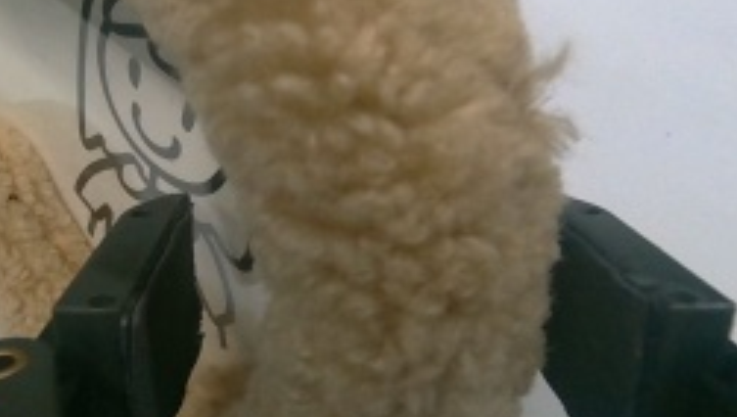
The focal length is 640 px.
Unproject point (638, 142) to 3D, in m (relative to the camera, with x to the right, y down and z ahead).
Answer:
(0.084, -0.021, 0.211)

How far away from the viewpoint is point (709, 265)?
0.187m

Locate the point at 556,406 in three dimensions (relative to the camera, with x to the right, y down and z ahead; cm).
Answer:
(4.4, 4.7, 15.7)

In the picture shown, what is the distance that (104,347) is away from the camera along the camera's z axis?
6.5 centimetres

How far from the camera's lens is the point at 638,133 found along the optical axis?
0.699ft

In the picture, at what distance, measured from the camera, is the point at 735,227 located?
7.74 inches

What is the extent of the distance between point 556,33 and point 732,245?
0.093 meters

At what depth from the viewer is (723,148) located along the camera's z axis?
0.214 m

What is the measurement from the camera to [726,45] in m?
0.245

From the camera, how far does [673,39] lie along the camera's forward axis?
24.3 cm

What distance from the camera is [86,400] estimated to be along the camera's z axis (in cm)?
6.6

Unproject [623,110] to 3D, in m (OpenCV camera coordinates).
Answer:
(0.083, -0.032, 0.218)

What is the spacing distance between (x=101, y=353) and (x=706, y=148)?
0.665 feet

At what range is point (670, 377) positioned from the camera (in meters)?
0.073
